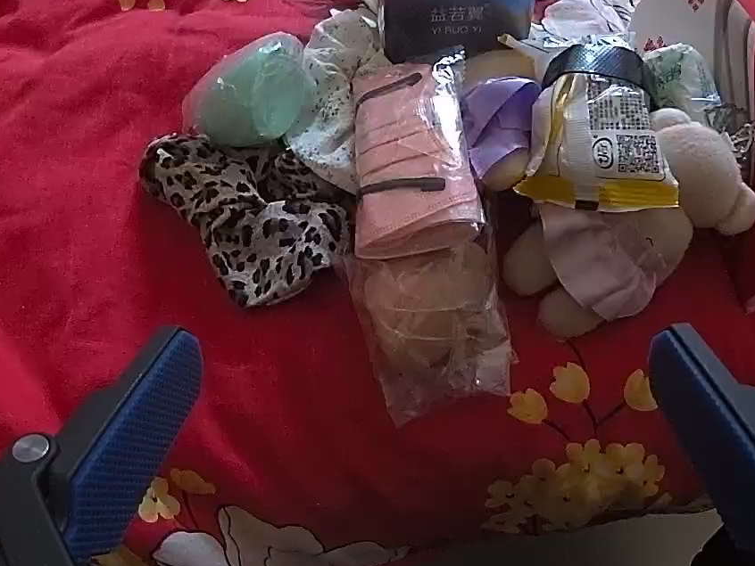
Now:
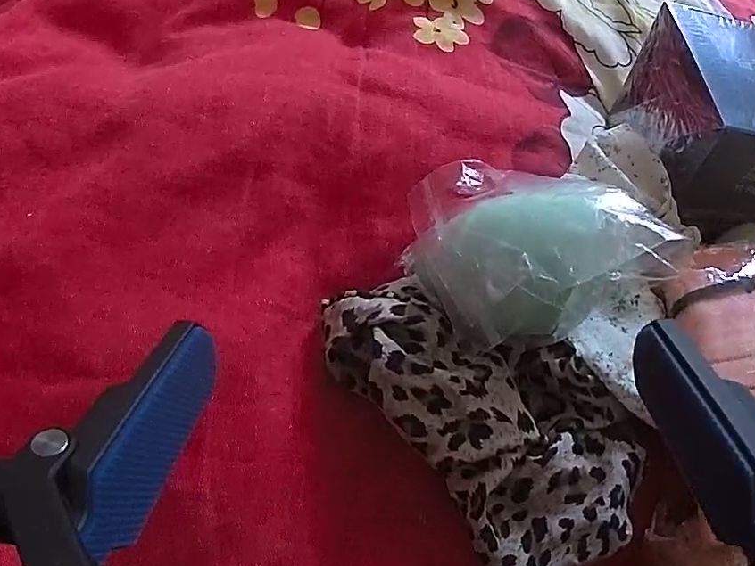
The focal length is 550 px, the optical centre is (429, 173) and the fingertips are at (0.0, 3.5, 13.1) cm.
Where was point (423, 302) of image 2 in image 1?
[193, 134]
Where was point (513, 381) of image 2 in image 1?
[251, 174]
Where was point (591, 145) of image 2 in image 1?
[317, 28]
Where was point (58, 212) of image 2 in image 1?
[0, 133]
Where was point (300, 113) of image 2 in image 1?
[135, 54]
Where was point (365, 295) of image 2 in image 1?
[161, 137]
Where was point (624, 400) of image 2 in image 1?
[316, 171]
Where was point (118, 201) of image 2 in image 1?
[32, 120]
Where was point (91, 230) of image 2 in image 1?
[18, 138]
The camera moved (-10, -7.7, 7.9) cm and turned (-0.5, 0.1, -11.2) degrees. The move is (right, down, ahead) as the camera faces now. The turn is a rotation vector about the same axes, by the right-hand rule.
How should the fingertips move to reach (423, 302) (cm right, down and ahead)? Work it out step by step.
Same point in image 1: (193, 134)
Lens distortion: too large to triangulate
Estimated depth ≈ 15.4 cm
Right of the camera = (x - centre x) · depth / focal length = (423 - 429) · 15.4 / 550 = -0.2 cm
Down from the camera = (y - centre y) · depth / focal length = (302 - 173) · 15.4 / 550 = 3.6 cm
Offset = (right, down, depth) - fingertips = (-0.2, 3.6, 15.4) - (0.0, 3.5, 13.1) = (-0.2, 0.1, 2.3) cm
Between the fingers? no
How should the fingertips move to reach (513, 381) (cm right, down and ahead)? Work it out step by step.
Same point in image 1: (251, 174)
Lens distortion: small
Corrected for the turn = (251, 174) rotated by (0.5, -0.1, 11.2) degrees = (254, 135)
Disparity in x = 254 - 513 = -259 px
Pixels from centre = 254 - 429 = -175 px
Depth = (focal length · move right - pixels from centre · move ahead) / disparity = (550 · (-10) - (-175) · 7.9) / (-259) = (-5500 - (-1382.5)) / (-259) = -4117.5 / (-259) = 15.9 cm
Right of the camera ≈ 2.6 cm
Down from the camera ≈ 6.4 cm
Offset = (right, down, depth) - fingertips = (2.6, 6.4, 15.9) - (0.0, 3.5, 13.1) = (2.6, 2.9, 2.8) cm
Between the fingers? no
